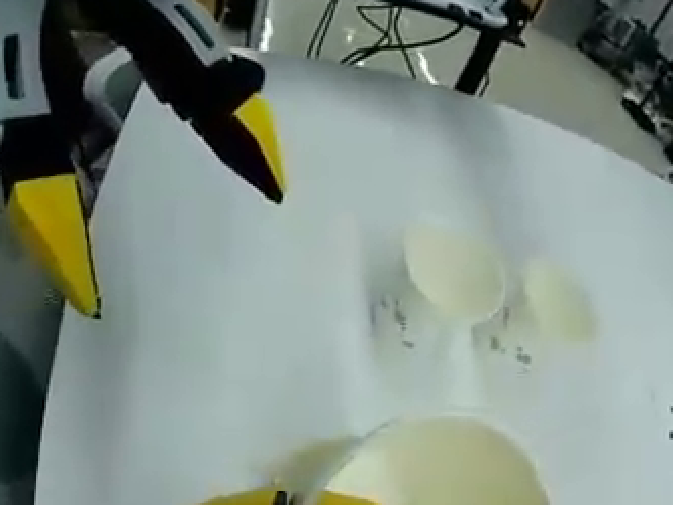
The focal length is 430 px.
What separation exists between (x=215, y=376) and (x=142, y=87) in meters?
0.333

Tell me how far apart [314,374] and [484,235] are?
0.232 m

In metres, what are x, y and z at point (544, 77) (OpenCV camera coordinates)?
(1.587, -1.318, 2.725)

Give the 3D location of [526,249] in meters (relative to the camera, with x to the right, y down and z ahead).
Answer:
(0.201, -0.006, 0.418)

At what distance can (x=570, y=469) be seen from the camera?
28.8cm

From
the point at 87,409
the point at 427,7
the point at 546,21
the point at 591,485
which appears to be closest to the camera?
the point at 87,409

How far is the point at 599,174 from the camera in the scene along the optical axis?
59.7 cm

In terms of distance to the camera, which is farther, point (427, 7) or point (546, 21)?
point (546, 21)

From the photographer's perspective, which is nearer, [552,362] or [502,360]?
[502,360]

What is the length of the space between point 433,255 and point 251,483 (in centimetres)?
17.9

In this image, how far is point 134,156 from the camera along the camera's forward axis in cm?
34.4

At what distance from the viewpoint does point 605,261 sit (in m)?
0.463

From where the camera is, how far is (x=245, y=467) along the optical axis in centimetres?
22.7

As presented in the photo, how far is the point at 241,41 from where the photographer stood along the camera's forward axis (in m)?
1.856

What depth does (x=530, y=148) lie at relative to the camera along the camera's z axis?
0.552 m

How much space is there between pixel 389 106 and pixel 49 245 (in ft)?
1.489

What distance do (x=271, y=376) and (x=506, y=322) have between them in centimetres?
17.1

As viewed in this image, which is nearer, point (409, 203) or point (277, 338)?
point (277, 338)

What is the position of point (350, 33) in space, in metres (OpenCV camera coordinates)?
(0.111, -1.274, 2.233)

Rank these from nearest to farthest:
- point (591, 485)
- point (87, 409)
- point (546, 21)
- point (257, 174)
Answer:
point (257, 174)
point (87, 409)
point (591, 485)
point (546, 21)

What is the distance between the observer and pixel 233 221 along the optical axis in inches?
13.02

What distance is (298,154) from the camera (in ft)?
1.305

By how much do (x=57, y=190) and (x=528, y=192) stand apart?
49.6cm
